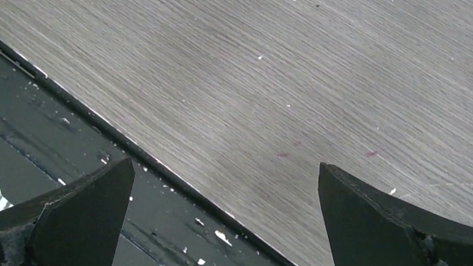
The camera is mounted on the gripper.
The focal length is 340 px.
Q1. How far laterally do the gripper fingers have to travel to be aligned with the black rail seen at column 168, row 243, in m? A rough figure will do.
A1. left: 0.05 m

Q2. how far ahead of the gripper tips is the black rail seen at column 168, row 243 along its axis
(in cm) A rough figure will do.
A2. 3 cm

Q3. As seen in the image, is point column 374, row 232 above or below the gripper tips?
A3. below

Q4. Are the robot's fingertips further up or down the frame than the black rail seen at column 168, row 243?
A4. up

